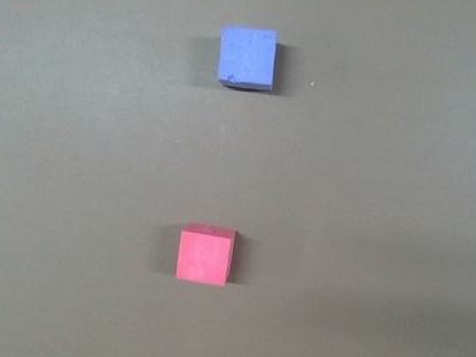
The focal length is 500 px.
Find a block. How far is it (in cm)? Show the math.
Pixel: (247, 48)
Edge pixels: (245, 88), (250, 28)
Apparent span = sqrt((250 - 245)**2 + (88 - 28)**2) = 60 px
Physical span ~ 6.4 cm
Depth = focal length * physical span / apparent span = 500 * 6.4 / 60 = 53.3 cm
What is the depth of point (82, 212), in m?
0.659
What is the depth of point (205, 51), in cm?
62.0
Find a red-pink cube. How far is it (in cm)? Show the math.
Pixel: (205, 255)
Edge pixels: (200, 283), (209, 225)
Apparent span = sqrt((209 - 200)**2 + (283 - 225)**2) = 59 px
Physical span ~ 7.1 cm
Depth = focal length * physical span / apparent span = 500 * 7.1 / 59 = 60.2 cm
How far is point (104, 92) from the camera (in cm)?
63.4
